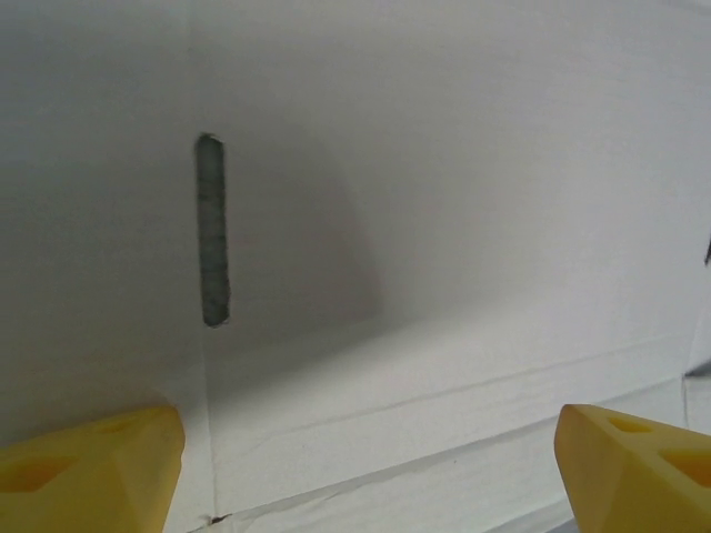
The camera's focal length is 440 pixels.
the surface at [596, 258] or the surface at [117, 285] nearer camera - The surface at [117, 285]
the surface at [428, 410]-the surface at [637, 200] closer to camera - The surface at [428, 410]
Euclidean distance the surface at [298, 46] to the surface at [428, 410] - 105 millimetres
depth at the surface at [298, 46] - 90 millimetres
